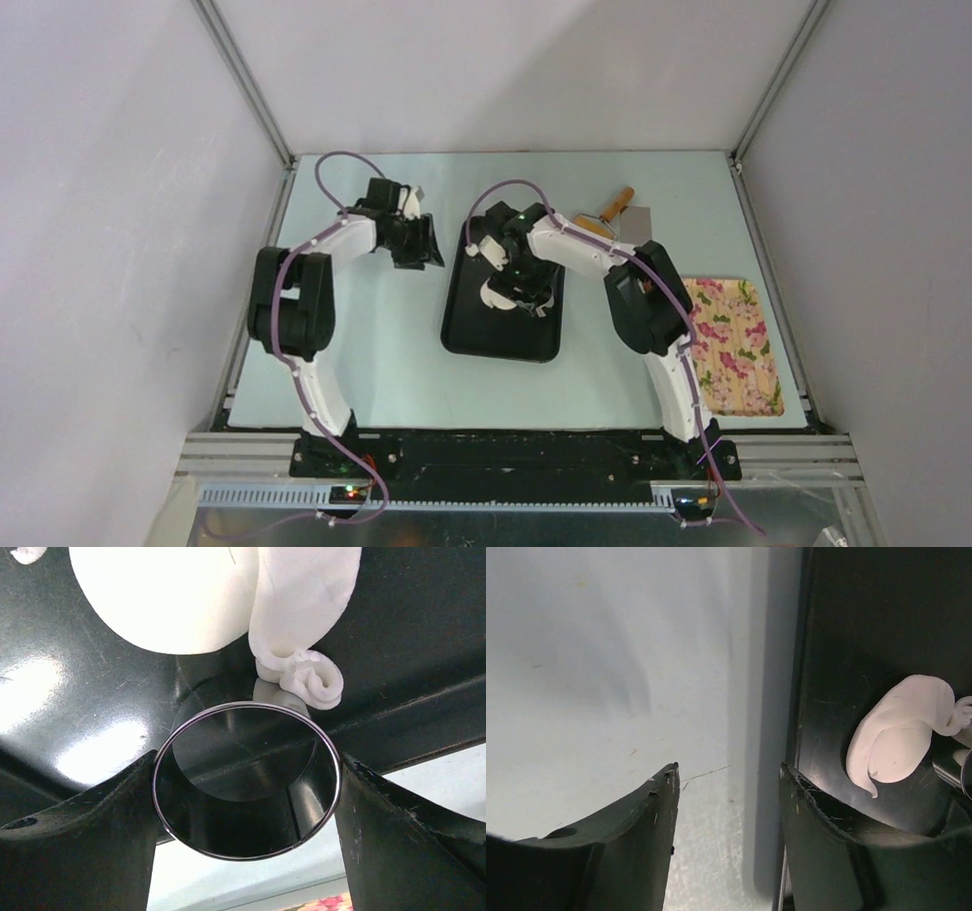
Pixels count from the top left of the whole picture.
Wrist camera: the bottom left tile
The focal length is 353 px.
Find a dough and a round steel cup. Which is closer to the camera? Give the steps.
Dough: at (171, 585), depth ≈ 11.1 cm
Round steel cup: at (247, 780), depth ≈ 17.1 cm
Depths: 11.1 < 17.1
Closer: dough
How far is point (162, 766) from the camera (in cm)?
13.5
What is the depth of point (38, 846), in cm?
5.8
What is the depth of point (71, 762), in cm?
17.9
